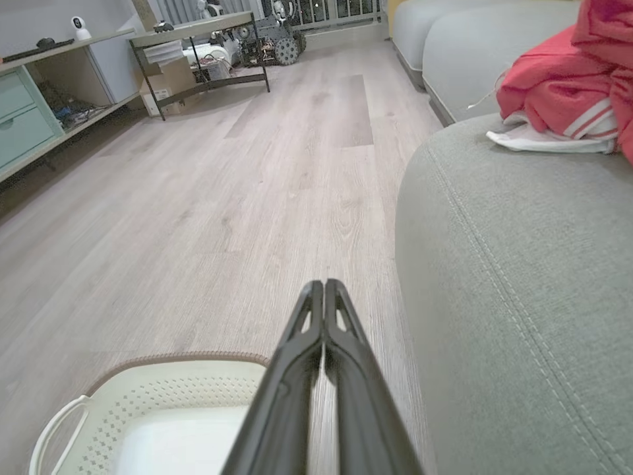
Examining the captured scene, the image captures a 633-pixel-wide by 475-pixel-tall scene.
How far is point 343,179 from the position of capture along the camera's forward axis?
1.148 meters

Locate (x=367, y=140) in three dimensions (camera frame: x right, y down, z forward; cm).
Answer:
(21.6, -40.6, 137.7)

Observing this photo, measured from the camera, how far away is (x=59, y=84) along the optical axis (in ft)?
6.326

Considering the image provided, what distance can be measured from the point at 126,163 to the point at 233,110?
2.403 ft

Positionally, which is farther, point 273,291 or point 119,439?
point 273,291

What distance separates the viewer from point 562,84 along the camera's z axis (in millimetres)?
297

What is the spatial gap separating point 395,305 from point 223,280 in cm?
43.2

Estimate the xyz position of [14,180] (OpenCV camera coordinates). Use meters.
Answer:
(-1.614, -0.305, 1.741)

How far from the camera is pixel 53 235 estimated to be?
119.3cm

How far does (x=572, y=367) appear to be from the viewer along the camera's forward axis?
0.196 meters

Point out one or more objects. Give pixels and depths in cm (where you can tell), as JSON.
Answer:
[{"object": "black-framed table", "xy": [204, 39]}, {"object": "seat", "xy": [560, 284], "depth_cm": 23.2}, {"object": "clothing", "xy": [632, 86], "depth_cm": 25.4}]

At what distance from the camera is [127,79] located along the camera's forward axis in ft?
6.754

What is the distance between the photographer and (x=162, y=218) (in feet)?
3.756

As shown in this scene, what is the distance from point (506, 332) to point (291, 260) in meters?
0.647

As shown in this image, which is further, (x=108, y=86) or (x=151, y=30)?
(x=151, y=30)

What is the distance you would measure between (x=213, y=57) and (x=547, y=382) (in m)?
3.138

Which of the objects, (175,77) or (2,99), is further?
(175,77)

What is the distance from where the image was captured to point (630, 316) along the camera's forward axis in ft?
0.650
